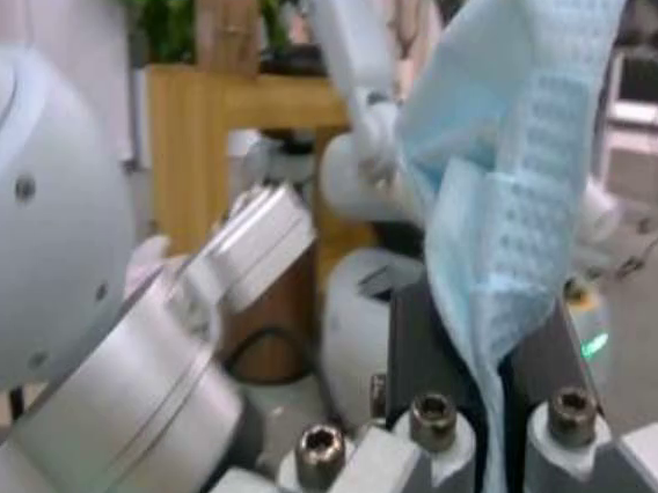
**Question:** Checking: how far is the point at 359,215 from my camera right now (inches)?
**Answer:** 45.0 in

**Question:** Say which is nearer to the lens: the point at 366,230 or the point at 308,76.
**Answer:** the point at 366,230

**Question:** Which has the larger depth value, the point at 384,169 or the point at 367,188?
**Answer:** the point at 367,188

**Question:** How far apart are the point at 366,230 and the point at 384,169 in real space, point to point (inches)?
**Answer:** 16.0 in

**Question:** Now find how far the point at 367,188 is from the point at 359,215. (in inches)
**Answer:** 2.6 in

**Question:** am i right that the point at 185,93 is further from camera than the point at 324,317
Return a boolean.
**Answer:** true

